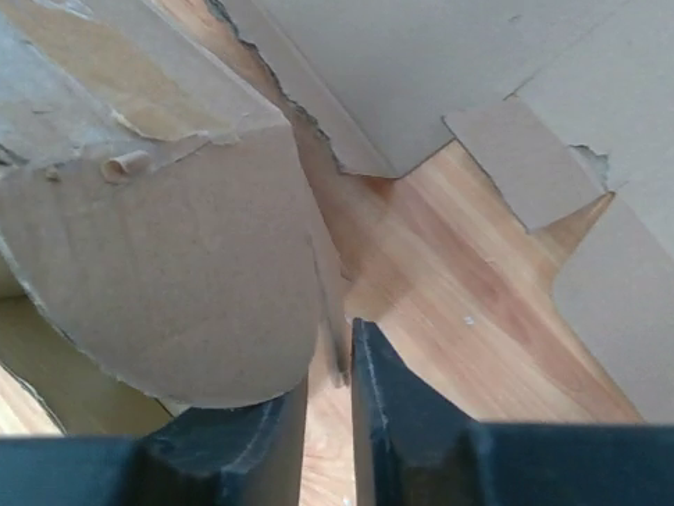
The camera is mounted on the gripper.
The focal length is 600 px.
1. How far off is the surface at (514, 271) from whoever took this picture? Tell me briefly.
It's 25.2 centimeters away.
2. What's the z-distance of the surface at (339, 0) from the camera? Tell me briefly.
27.3 centimeters from the camera.
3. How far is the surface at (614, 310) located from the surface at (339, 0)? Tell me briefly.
approx 17.8 centimeters
